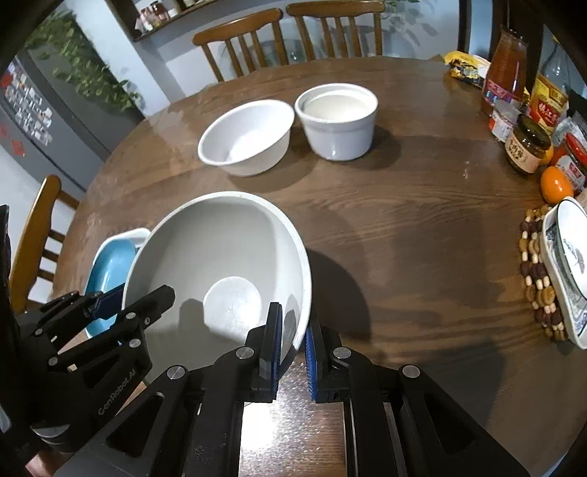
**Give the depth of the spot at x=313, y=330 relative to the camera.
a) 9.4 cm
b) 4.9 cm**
a

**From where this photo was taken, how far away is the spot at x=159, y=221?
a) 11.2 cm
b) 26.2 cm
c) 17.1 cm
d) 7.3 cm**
b

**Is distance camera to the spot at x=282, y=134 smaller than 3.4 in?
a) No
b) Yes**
a

